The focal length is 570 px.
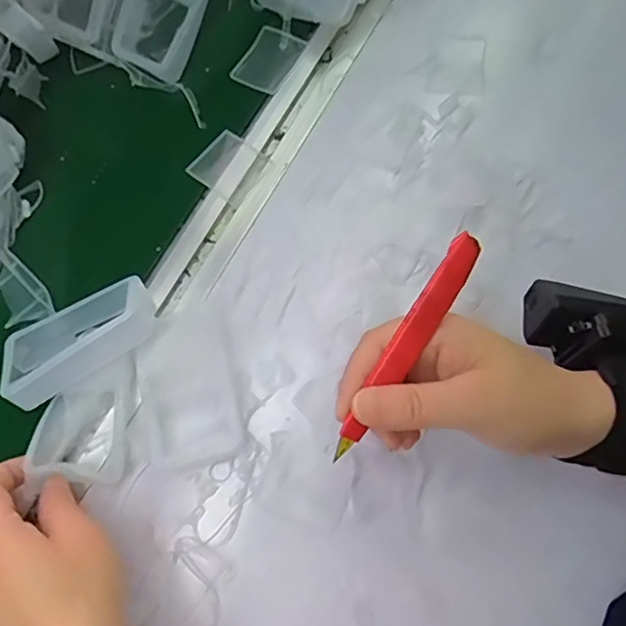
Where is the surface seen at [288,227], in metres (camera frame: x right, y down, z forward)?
(-0.017, -0.058, 0.389)

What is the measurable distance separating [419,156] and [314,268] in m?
0.12

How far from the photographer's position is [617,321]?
29.5cm

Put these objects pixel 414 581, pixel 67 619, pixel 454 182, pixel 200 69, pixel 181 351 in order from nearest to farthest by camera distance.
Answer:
pixel 67 619
pixel 414 581
pixel 181 351
pixel 454 182
pixel 200 69

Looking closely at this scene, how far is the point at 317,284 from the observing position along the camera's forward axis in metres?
0.37

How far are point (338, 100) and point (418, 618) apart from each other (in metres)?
0.35

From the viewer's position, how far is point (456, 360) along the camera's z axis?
264 mm

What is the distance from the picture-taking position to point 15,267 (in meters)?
0.40

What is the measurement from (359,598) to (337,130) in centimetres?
31.1

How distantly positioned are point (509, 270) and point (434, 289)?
143 mm

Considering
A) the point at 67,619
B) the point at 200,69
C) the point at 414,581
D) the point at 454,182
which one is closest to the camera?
the point at 67,619

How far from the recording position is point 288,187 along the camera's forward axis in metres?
0.40

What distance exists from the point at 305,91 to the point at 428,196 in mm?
134

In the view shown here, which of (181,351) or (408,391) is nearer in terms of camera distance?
(408,391)

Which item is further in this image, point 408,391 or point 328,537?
point 328,537

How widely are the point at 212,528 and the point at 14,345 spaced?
168mm

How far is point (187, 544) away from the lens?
33.1 cm

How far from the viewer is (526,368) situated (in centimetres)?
26.0

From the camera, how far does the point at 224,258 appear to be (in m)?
0.39

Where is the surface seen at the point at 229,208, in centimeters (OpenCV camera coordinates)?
(-5.9, -7.4, 40.4)

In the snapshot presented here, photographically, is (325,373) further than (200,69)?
No

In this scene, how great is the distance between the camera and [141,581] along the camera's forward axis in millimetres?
323

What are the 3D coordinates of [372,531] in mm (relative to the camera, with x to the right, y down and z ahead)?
(34, 124, 325)
